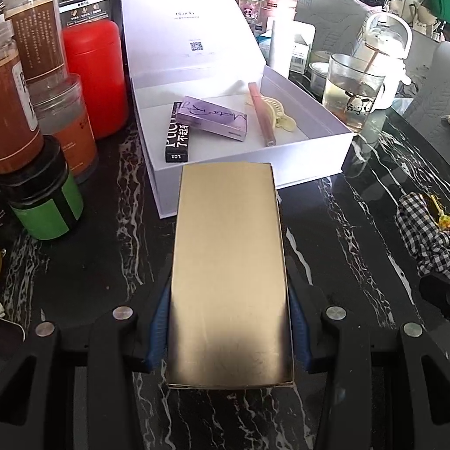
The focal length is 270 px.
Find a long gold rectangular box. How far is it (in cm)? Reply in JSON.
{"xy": [228, 311], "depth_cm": 9.0}
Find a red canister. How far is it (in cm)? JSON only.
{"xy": [92, 44], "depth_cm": 24.8}
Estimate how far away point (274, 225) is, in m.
0.110
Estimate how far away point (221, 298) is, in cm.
9.3
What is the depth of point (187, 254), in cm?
10.3
